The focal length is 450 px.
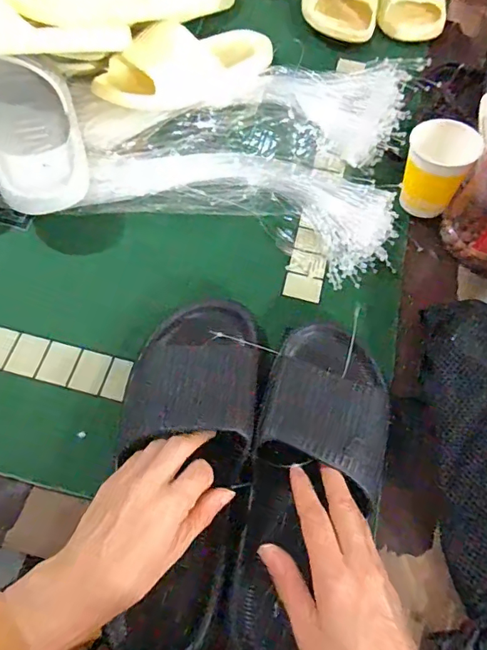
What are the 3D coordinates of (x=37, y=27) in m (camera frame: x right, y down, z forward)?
(-0.204, -0.295, 0.451)

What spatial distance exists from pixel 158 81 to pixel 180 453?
41.3 centimetres

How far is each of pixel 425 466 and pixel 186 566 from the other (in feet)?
0.734

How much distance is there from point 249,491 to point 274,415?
0.204 ft

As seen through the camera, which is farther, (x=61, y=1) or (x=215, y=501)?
(x=61, y=1)

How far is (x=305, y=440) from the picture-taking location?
360 millimetres

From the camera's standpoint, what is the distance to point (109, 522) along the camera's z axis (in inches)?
11.85

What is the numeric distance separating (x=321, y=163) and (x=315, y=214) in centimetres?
8.8

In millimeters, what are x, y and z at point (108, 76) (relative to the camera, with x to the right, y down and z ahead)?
(-160, -295, 538)

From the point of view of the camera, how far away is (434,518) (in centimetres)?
39.1

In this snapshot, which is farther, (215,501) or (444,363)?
(444,363)

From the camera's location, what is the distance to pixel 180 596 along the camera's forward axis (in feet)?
1.106

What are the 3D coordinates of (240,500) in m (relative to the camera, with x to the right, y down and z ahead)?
(-0.003, 0.137, 0.354)

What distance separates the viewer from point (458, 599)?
36.9cm

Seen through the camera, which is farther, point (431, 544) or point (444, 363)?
point (444, 363)

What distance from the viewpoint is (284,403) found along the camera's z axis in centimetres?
37.9

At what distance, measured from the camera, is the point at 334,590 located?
28.0 cm

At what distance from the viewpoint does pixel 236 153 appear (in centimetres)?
51.7

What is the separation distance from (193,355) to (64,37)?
355 mm

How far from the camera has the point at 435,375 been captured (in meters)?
0.434

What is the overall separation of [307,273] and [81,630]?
36.1 cm

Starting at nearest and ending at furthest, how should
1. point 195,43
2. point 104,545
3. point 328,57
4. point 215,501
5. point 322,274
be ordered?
point 104,545
point 215,501
point 322,274
point 195,43
point 328,57

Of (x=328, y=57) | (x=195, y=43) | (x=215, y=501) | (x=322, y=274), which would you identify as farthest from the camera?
(x=328, y=57)
